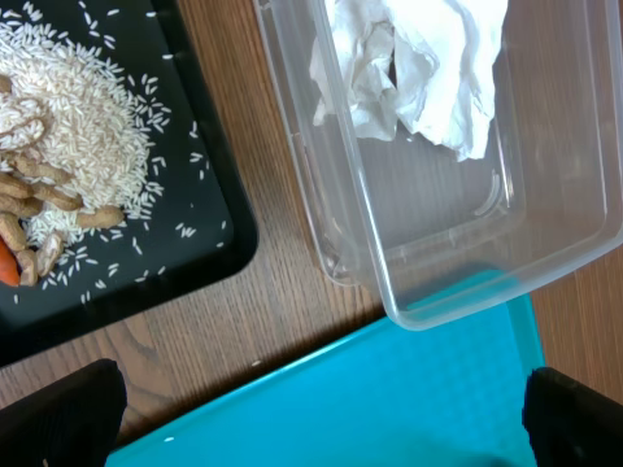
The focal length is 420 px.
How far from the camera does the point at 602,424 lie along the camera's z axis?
0.225 ft

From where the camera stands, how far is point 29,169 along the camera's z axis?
0.766 ft

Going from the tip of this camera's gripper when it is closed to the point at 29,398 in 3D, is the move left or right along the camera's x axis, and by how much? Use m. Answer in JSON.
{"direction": "left", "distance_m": 0.051}

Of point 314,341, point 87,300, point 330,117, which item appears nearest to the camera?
point 330,117

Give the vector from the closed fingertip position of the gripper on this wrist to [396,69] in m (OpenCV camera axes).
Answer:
(0.049, -0.132, 0.155)

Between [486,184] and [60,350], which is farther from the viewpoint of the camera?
[486,184]

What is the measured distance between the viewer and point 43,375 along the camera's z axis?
0.271 metres

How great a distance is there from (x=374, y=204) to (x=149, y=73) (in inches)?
6.94

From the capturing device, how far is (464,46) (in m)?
0.246

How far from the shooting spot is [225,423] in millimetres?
308

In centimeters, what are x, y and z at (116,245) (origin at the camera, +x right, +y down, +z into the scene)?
(-12.4, 0.8, 27.1)

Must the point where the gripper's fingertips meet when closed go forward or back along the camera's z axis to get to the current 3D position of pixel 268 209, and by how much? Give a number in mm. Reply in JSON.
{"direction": "forward", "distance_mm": 205}

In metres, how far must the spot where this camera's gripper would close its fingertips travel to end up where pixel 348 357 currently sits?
0.246

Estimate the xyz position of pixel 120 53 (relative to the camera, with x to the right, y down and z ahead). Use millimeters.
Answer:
(-116, -109, 258)

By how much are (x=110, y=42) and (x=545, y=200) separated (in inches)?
12.81

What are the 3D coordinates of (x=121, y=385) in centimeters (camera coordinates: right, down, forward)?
(-4.4, 3.5, 9.8)

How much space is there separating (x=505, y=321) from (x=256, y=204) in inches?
9.80

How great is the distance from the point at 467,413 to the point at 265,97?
32.0 centimetres

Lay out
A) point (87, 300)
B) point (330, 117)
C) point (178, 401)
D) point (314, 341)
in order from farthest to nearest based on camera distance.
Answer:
point (314, 341)
point (178, 401)
point (87, 300)
point (330, 117)

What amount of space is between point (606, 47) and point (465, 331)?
0.769ft

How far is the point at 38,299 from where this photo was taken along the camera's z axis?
0.262 m

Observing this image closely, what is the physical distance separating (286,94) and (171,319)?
173mm

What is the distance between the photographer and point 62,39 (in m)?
0.248

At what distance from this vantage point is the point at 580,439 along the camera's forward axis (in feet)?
0.244

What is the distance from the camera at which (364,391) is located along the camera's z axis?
34.0 centimetres

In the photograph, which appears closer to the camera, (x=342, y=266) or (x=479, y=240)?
(x=342, y=266)

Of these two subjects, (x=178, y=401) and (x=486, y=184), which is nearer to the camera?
(x=178, y=401)
